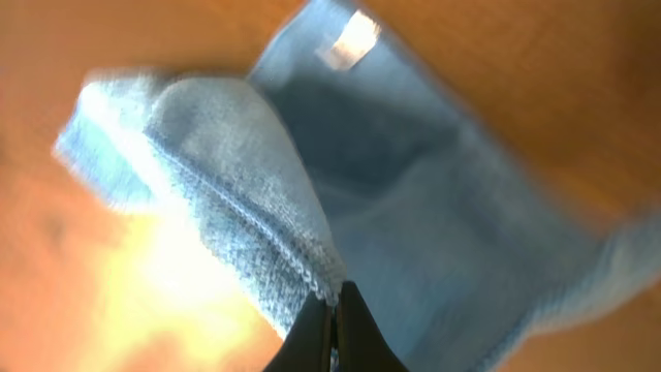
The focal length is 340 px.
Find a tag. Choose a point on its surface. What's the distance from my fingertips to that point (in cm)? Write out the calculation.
Where the fingertips would meet: at (326, 307), depth ≈ 9.5 cm
Tag: at (352, 38), depth ≈ 23.1 cm
Ahead = object depth - fingertip depth = 23.1 - 9.5 = 13.6 cm
Right of the fingertips ≈ 1.8 cm
Down from the fingertips ≈ -13.6 cm
Distance = sqrt(ahead^2 + right^2 + down^2) = sqrt(13.6^2 + 1.8^2 + (-13.6)^2) = 19.3 cm
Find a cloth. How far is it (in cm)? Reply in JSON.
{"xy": [434, 216], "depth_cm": 23.8}
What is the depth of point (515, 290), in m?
0.23
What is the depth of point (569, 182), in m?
0.22
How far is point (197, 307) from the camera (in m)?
0.27
